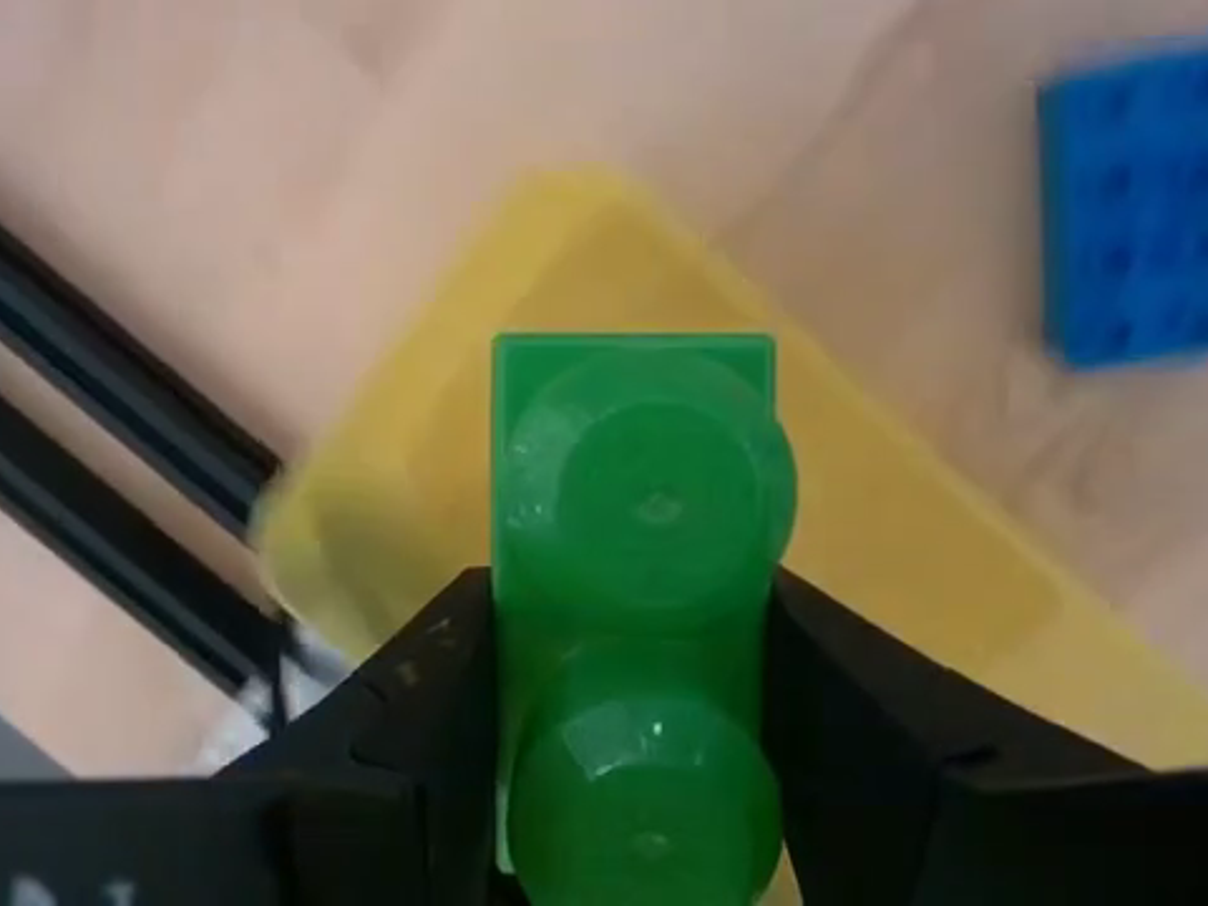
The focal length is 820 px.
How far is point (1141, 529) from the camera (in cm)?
20.9
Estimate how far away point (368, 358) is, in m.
0.24
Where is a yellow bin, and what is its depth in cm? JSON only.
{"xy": [386, 544], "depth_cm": 19.5}
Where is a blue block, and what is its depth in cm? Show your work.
Pixel: (1141, 117)
Edges: (1143, 59), (1143, 361)
Span in pixels = 361 − 59 = 302 px
Physical span ≈ 6.3 cm
Depth = focal length × physical span / span in pixels = 820 × 6.3 / 302 = 17.1 cm
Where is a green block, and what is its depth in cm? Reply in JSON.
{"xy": [645, 481], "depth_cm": 7.6}
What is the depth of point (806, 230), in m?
0.20
